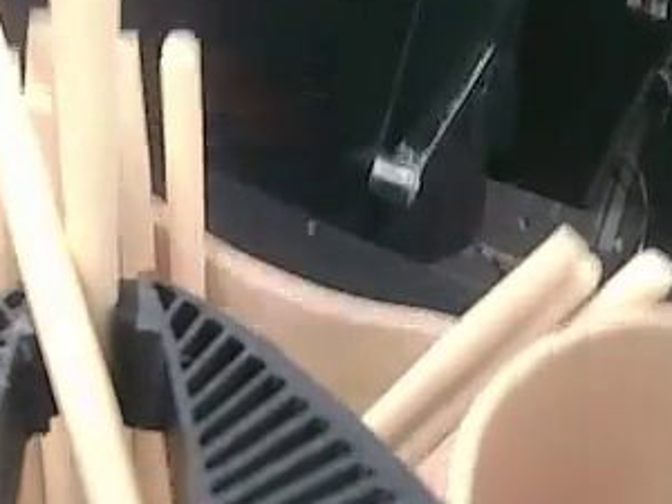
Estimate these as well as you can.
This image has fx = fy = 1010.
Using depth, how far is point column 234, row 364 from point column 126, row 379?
roughly 2.0 centimeters
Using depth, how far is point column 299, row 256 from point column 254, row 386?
roughly 28.0 centimeters
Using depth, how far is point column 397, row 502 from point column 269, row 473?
roughly 1.2 centimeters
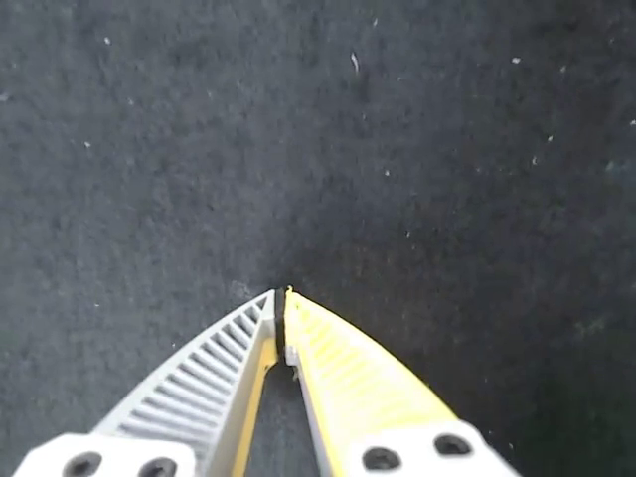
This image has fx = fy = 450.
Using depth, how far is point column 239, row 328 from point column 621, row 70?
roughly 12.1 centimeters
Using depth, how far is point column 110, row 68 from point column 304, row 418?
roughly 11.1 centimeters
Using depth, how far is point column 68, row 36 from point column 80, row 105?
roughly 1.9 centimeters
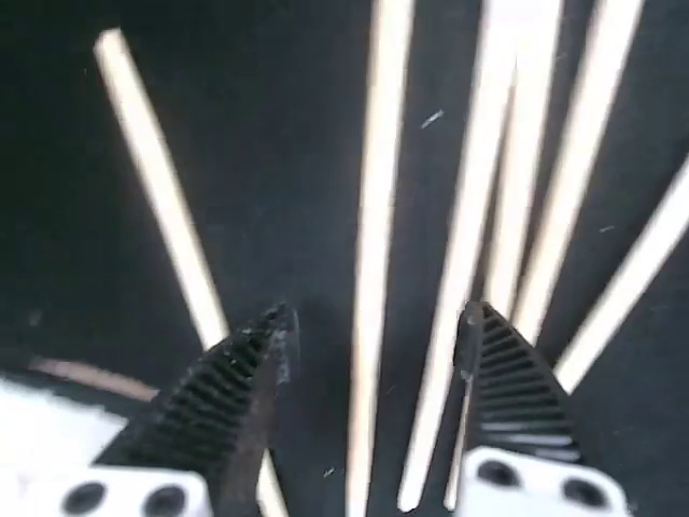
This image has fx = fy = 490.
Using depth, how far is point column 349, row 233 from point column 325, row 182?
roughly 1.5 centimeters
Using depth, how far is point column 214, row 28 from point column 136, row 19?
roughly 1.6 centimeters
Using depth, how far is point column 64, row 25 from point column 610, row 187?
roughly 12.8 centimeters
